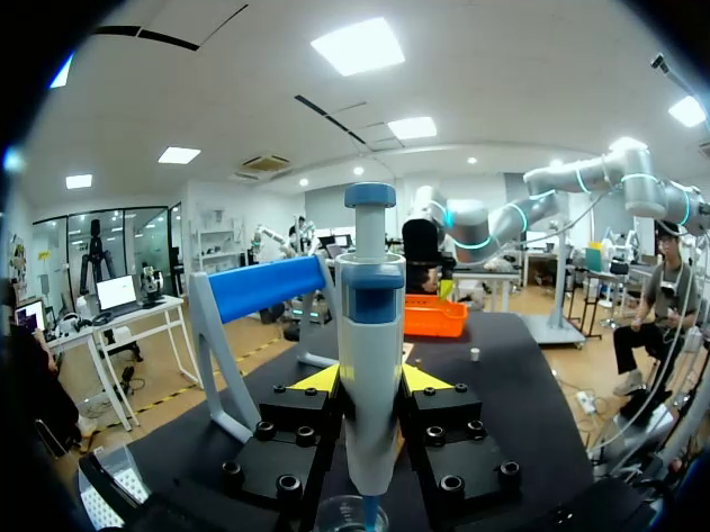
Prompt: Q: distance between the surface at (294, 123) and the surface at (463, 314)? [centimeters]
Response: about 298.8cm

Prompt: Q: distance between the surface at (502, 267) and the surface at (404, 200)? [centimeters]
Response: about 397.0cm

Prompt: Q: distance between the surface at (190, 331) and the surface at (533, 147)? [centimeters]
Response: about 601.5cm

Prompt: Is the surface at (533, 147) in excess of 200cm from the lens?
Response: yes

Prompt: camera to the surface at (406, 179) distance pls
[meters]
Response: about 5.360m

